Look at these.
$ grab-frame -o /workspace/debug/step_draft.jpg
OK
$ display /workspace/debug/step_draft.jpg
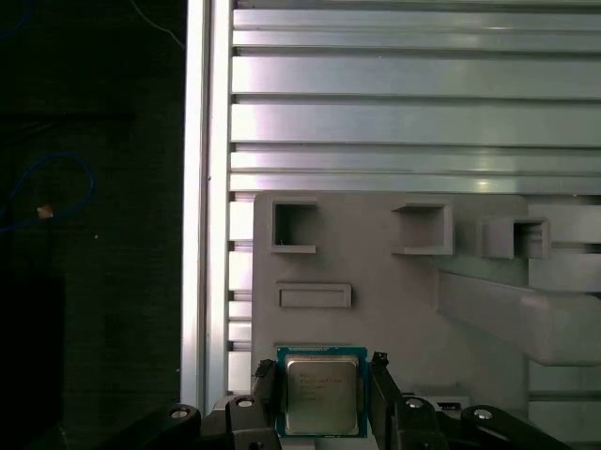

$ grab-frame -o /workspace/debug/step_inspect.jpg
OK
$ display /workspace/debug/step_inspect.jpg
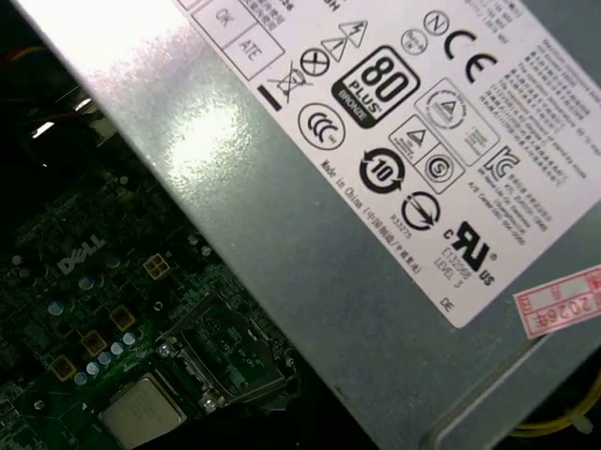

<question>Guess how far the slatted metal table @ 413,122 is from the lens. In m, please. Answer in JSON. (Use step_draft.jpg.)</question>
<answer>{"value_m": 0.303}</answer>
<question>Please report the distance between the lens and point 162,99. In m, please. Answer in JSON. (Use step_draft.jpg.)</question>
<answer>{"value_m": 1.163}</answer>
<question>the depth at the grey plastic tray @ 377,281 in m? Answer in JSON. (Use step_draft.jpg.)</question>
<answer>{"value_m": 0.292}</answer>
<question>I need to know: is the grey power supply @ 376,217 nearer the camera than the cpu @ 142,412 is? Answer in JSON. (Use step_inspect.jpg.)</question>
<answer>{"value": true}</answer>
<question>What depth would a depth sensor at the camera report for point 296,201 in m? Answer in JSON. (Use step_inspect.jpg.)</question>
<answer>{"value_m": 0.055}</answer>
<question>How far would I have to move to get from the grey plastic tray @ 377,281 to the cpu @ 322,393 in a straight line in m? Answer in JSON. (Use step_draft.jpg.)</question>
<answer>{"value_m": 0.154}</answer>
